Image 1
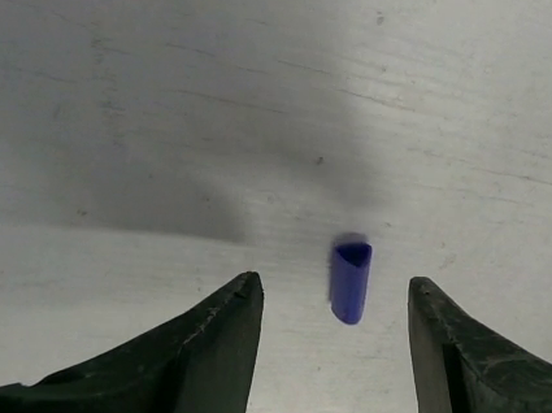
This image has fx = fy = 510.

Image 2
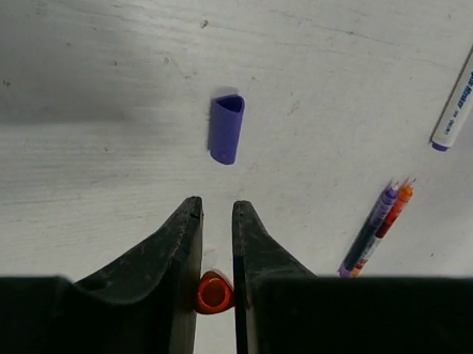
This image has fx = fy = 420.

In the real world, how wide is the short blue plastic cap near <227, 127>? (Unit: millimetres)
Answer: 14 mm
